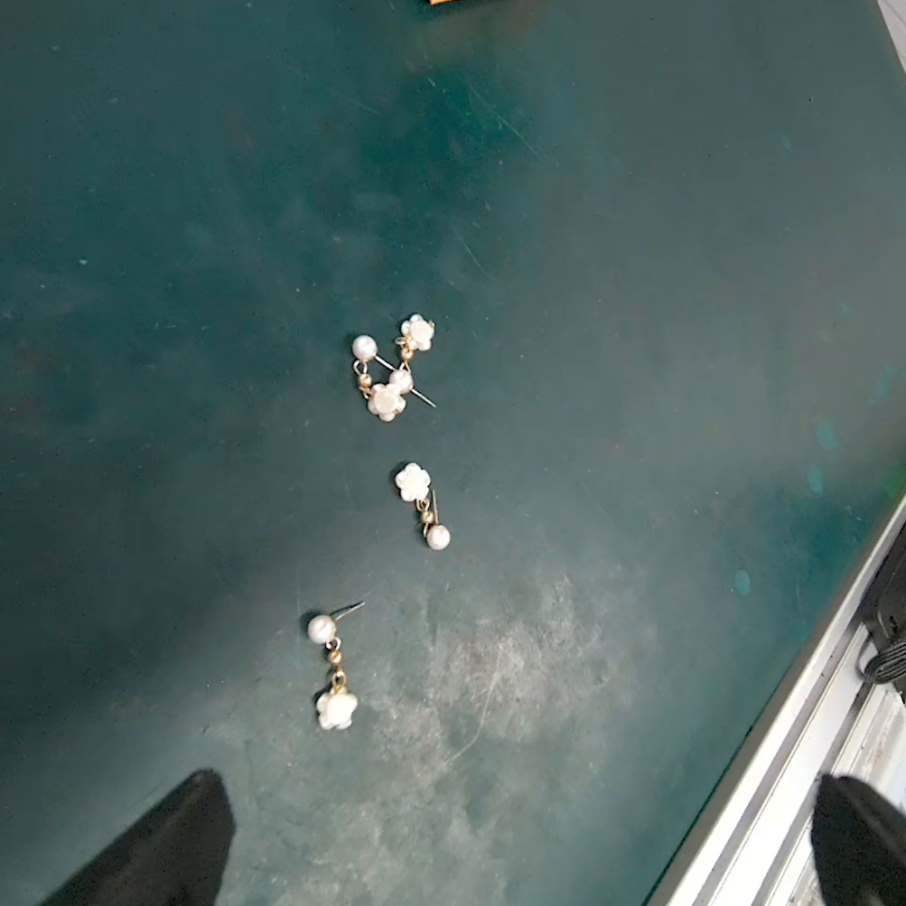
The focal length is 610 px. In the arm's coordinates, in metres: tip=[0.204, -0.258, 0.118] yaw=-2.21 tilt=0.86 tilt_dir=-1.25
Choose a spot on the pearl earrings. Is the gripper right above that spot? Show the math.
Pearl earrings: pixel (423, 504)
Where the gripper would land: (333, 716)
Error right in the picture ≈ 0.027 m
Error up in the picture ≈ 0.062 m
Picture right, in the arm's axes = (cos(yaw), sin(yaw)) = (cos(-2.21), sin(-2.21)) = (-0.597, -0.803)
Picture up, in the arm's axes = (-sin(yaw), cos(yaw)) = (0.803, -0.597)
Move = error right · picture right + error up · picture up = 0.027 · (-0.597, -0.803) + 0.062 · (0.803, -0.597) = (0.034, -0.059) m
Goal = tip + move = (0.204, -0.258) + (0.034, -0.059) = (0.238, -0.317) m
Distance to move = √(0.034² + (-0.059)²) = 0.068 m
Lined up (within 0.02 m)? 0.068 ≥ 0.02, so no
